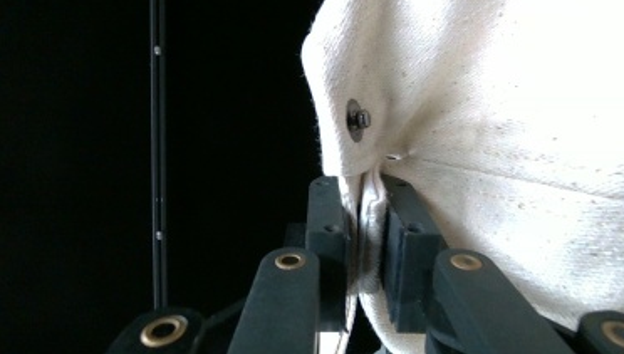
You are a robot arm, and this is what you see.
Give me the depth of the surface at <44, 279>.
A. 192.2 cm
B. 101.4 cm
B
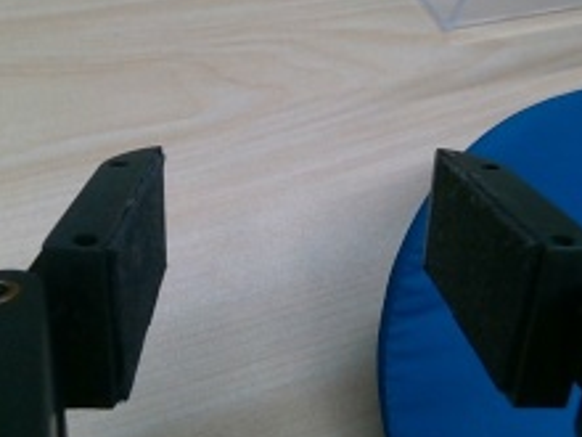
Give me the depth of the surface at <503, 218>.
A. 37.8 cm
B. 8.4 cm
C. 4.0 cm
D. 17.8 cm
B
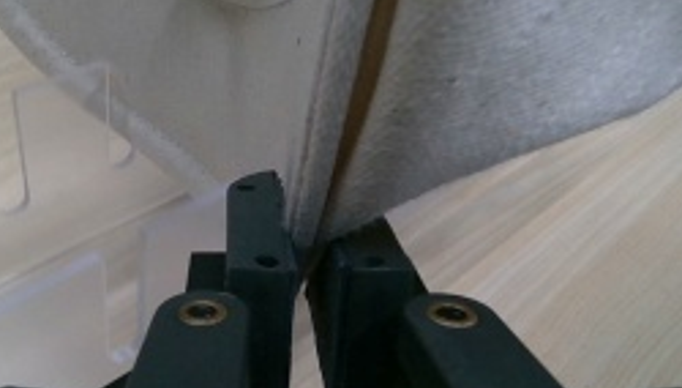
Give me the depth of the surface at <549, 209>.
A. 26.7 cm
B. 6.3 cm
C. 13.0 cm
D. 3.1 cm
A
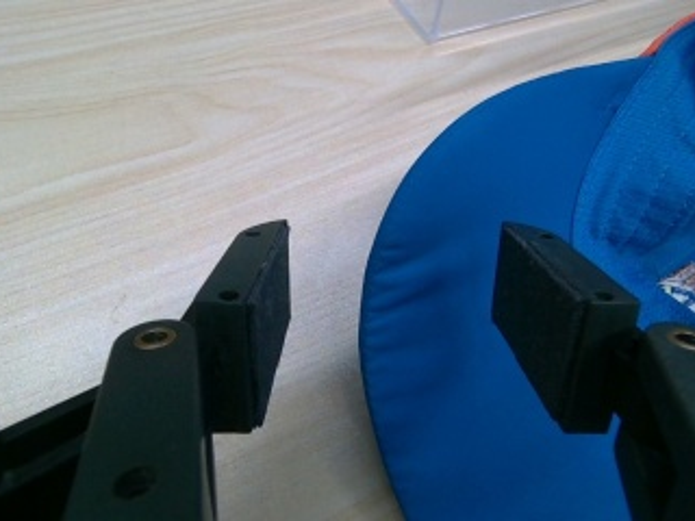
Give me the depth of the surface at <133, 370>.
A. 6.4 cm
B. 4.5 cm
A
